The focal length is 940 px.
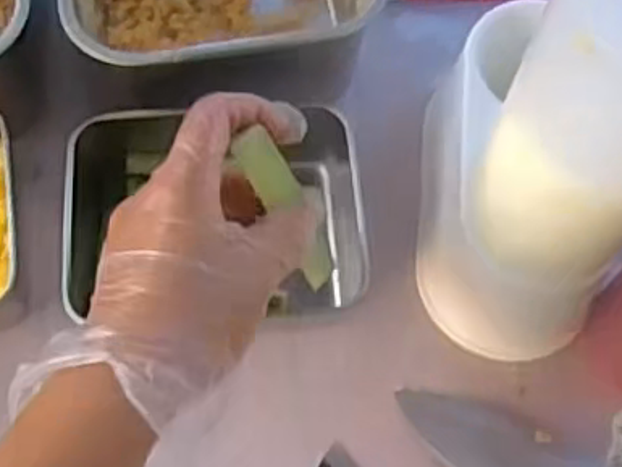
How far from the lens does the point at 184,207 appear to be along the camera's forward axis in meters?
0.34

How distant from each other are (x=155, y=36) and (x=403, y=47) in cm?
14.3

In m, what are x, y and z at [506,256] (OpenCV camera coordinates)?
(0.080, 0.009, 0.390)

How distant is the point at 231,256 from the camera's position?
331 millimetres

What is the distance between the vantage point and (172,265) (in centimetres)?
32.7

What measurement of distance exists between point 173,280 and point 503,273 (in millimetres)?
152

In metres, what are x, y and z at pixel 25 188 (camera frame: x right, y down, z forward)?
(-0.151, -0.024, 0.497)

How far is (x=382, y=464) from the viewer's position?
0.45 meters

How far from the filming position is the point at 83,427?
11.65 inches

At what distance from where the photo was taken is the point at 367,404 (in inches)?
18.10

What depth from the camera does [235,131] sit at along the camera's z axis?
1.227ft

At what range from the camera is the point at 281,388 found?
1.521 feet

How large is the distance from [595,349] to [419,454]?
96 mm

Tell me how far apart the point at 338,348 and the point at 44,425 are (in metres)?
0.20

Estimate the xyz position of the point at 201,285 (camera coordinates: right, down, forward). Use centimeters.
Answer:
(-3.7, 1.7, 32.2)

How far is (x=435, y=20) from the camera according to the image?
1.790ft
